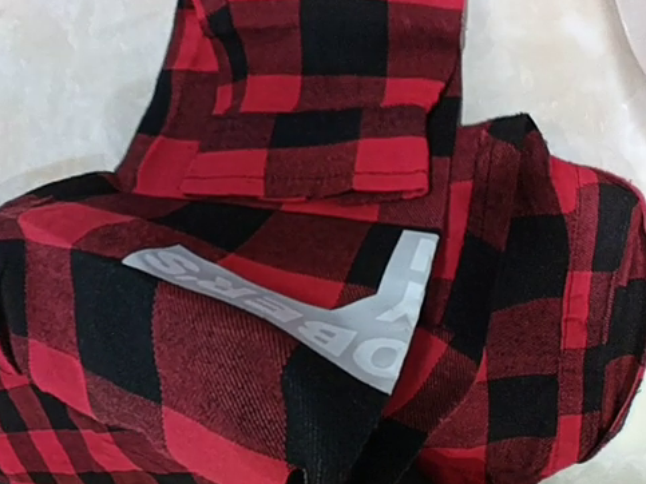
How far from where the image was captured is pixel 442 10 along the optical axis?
0.583 feet

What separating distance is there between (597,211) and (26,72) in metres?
0.330

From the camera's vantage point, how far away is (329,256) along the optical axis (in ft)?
0.548

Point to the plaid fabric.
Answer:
(147, 337)

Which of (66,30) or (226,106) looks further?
(66,30)

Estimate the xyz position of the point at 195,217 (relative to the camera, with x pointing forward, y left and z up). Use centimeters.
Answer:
(18.8, 5.3, 1.1)

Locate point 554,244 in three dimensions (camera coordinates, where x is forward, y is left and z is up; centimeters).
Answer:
(17.8, -9.9, 0.0)

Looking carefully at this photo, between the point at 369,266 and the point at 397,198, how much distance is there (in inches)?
1.45

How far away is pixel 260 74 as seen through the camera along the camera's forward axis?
198 mm

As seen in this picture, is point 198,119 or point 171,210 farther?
point 198,119

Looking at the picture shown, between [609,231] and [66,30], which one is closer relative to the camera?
[609,231]

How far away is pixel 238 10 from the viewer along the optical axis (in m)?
0.186

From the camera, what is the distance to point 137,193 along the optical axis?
21.2 cm

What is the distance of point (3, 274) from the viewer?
0.150 meters

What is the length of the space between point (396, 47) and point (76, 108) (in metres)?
0.184

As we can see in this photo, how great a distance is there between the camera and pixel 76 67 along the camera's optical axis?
9.10 inches

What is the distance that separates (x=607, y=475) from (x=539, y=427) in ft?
0.240

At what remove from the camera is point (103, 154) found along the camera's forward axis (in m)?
0.237
